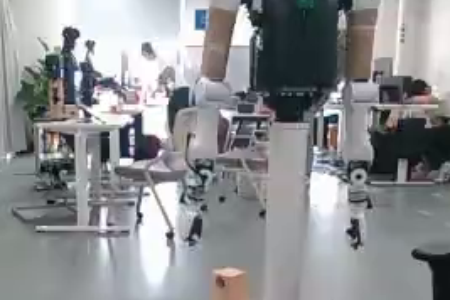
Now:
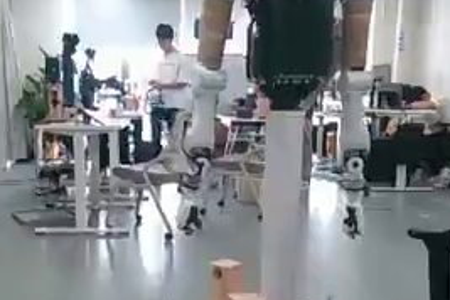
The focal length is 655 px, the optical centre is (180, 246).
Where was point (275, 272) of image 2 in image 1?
[278, 282]
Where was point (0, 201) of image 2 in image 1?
[0, 196]
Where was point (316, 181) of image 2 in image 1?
[316, 174]
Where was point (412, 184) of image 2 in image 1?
[412, 178]
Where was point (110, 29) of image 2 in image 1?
[110, 20]
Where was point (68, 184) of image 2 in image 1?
[68, 179]
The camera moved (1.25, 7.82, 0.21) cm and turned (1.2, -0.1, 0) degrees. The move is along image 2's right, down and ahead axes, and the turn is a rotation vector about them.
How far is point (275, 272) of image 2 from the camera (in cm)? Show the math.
Match in image 1: (278, 282)
Lens distortion: small
Corrected for the turn = (278, 282) rotated by (-1.2, 0.1, 0) degrees = (279, 296)
Disparity in y = 296 - 272 = 24 px
Pixels from centre = 296 - 246 = 50 px
Depth = (focal length * move down - pixels from centre * move ahead) / disparity = (655 * 7.82 - 50 * 0.21) / 24 = (5122.1 - 10.5) / 24 = 5111.6 / 24 = 213.0 cm
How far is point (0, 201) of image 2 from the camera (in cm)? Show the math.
Match in image 1: (0, 196)
Lens distortion: small
Corrected for the turn = (0, 196) rotated by (-1.2, 0.1, 0) degrees = (1, 210)
Disparity in y = 210 - 201 = 9 px, too small to triangulate
Depth ~ 570.1 cm
